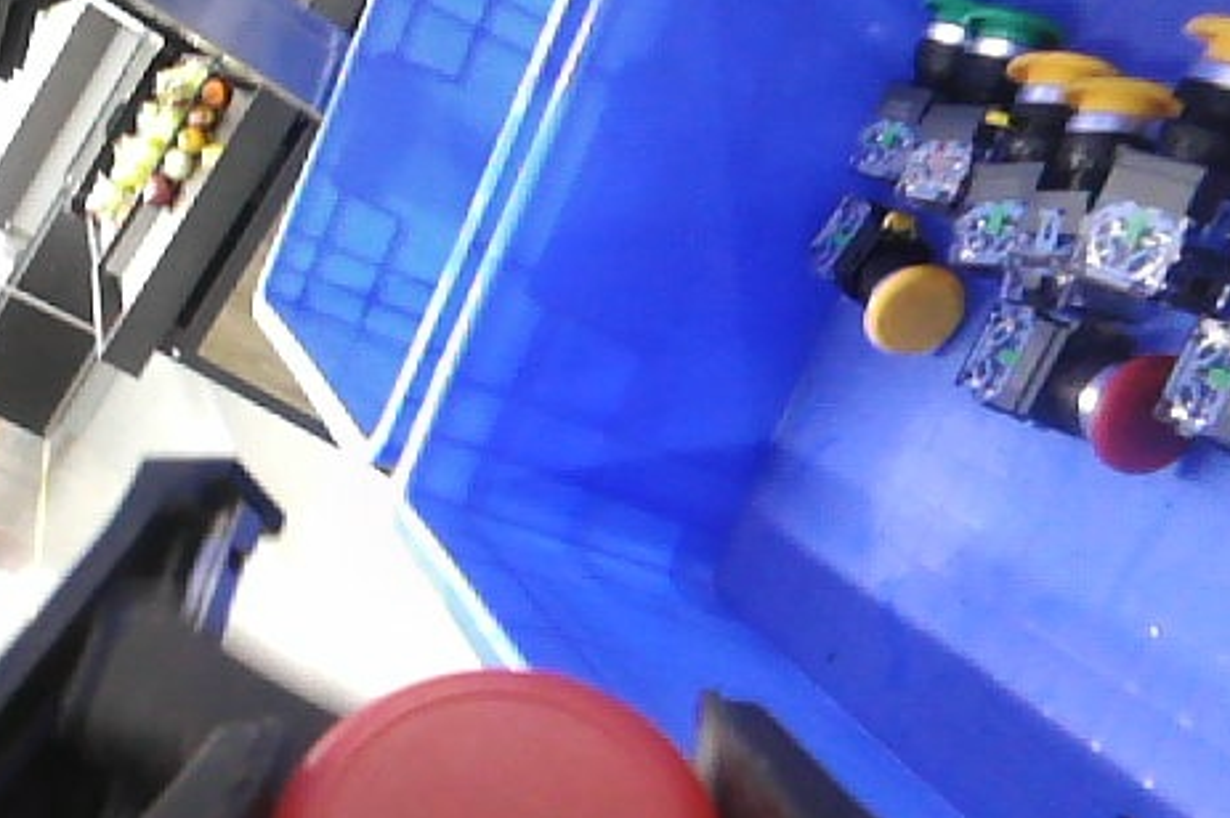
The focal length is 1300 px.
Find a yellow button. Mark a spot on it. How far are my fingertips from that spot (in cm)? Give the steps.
Where the fingertips would meet: at (500, 812), depth ~ 11.7 cm
Yellow button: at (915, 309), depth ~ 51.2 cm
Forward = object depth - fingertip depth = 51.2 - 11.7 = 39.5 cm
Right of the fingertips ~ 17.1 cm
Down from the fingertips ~ -8.8 cm
Distance = sqrt(forward**2 + right**2 + down**2) = sqrt(39.5**2 + 17.1**2 + (-8.8)**2) = 43.9 cm
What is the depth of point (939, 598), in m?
0.482
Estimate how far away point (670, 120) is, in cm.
54.6
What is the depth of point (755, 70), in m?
0.550
